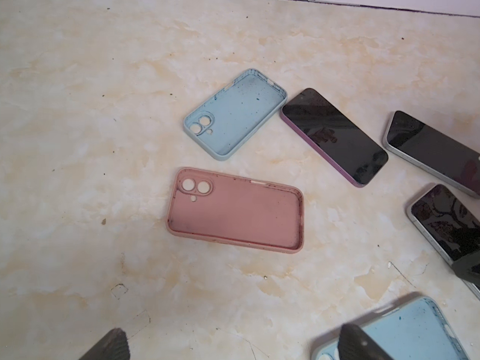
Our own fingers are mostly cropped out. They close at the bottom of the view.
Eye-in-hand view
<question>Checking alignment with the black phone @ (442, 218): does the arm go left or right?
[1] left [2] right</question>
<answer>[2]</answer>
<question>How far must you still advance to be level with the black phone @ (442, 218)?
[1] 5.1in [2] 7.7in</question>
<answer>[2]</answer>
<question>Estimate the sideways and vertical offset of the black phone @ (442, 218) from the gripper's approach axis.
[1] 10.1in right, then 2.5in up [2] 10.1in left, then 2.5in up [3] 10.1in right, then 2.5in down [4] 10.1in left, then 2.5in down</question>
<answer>[3]</answer>
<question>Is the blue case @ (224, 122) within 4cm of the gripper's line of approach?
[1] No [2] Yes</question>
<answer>[2]</answer>
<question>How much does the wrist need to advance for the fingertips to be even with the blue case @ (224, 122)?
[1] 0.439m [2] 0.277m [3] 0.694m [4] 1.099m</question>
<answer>[2]</answer>
